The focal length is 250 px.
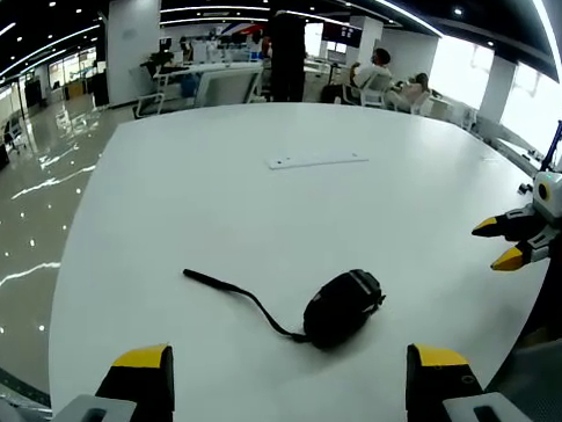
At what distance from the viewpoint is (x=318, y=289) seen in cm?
31.0

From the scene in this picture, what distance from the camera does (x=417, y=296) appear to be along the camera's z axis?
0.995ft

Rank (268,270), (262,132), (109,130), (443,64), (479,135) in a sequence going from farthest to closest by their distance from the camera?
(443,64) > (479,135) > (109,130) > (262,132) > (268,270)

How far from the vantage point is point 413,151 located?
0.77 m

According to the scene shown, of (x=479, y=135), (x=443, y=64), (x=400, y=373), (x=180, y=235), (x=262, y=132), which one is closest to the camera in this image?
(x=400, y=373)

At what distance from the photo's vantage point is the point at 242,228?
39.0 centimetres

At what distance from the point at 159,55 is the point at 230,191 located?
12.136ft

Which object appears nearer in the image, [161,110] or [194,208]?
[194,208]

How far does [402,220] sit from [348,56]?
14.801 feet

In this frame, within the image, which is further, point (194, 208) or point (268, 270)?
point (194, 208)

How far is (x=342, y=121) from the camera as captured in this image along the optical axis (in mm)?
924

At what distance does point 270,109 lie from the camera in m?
0.95

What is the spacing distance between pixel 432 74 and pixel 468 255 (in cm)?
628.2

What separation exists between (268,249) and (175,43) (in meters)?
6.41

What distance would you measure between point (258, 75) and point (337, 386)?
1444 millimetres

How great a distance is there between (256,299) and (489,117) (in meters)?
5.79

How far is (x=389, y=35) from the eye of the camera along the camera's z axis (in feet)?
16.85

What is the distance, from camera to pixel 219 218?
16.02 inches

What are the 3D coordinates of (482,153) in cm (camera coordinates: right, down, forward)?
(113.4, -35.9, 101.8)

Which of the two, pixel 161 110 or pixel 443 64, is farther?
pixel 443 64

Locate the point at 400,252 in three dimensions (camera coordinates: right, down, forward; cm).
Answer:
(20.1, 6.7, 37.4)

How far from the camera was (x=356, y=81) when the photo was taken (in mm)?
2919

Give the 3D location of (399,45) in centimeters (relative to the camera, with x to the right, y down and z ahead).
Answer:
(310.0, -463.7, 502.4)
